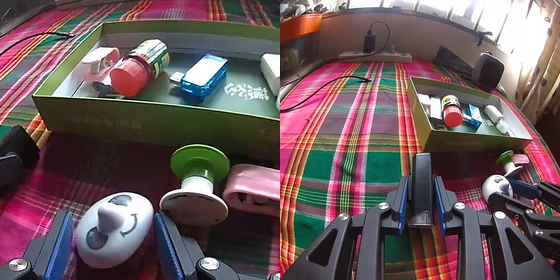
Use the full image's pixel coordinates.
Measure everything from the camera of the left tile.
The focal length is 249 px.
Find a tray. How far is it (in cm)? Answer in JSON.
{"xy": [193, 130], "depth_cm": 14.2}
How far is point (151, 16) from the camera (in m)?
0.33
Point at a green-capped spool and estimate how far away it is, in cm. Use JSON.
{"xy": [197, 183], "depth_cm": 11.4}
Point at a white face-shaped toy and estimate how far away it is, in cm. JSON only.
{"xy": [114, 233], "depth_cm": 10.7}
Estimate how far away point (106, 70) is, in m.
0.23
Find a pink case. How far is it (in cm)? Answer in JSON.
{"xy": [268, 191], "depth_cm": 10.4}
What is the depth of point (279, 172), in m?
0.11
